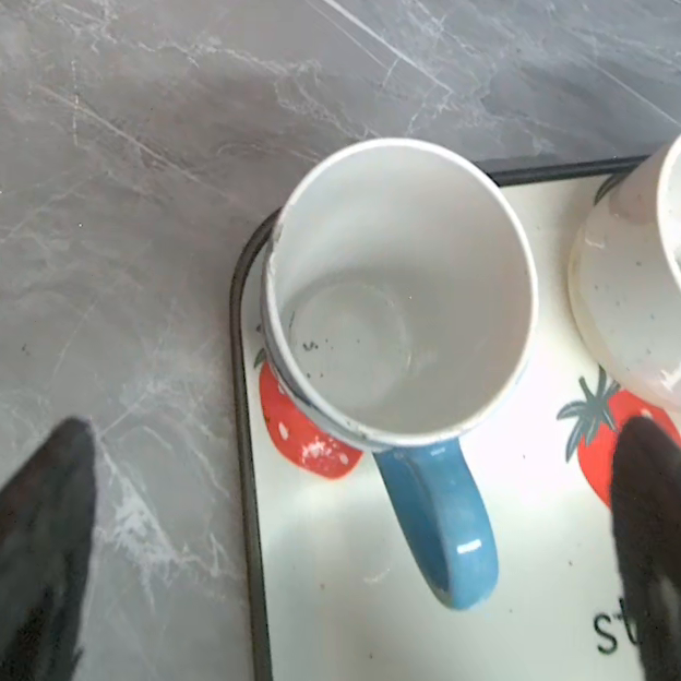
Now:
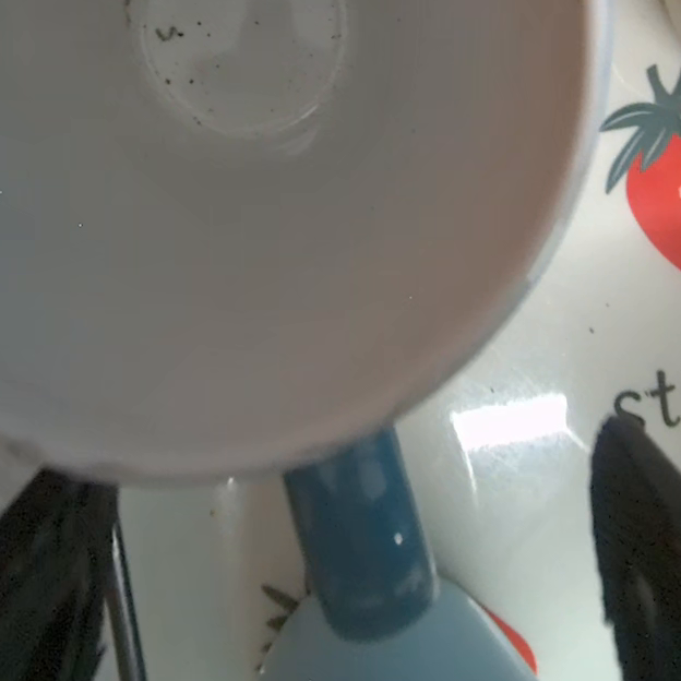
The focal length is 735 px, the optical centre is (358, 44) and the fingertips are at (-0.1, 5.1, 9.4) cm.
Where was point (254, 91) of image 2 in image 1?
[357, 381]
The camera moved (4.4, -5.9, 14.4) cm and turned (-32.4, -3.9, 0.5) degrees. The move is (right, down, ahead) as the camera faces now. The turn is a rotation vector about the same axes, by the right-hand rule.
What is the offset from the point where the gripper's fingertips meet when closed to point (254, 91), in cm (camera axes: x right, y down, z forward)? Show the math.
Match in image 1: (357, 381)
Lens distortion: small
With the camera's turn undone = (357, 381) rotated by (32.4, 3.9, -0.5) degrees = (407, -56)
Disparity in x = 407 − 254 = 153 px
Pixels from centre = 407 − 358 = 49 px
Depth = (focal length × move right − pixels from centre × move ahead) ÷ disparity = (735 × 4.4 − 49 × 14.4) ÷ 153 = (3234 − 705.6) ÷ 153 = 2528.4 ÷ 153 = 16.5 cm
Right of the camera = (x − centre x) × depth ÷ focal length = (254 − 358) × 16.5 ÷ 735 = -2.3 cm
Down from the camera = (y − centre y) × depth ÷ focal length = (91 − 44) × 16.5 ÷ 735 = 1.1 cm
Offset = (right, down, depth) − fingertips = (-2.3, 1.1, 16.5) − (-0.1, 5.1, 9.4) = (-2.2, -4.0, 7.1) cm
Between the fingers? no
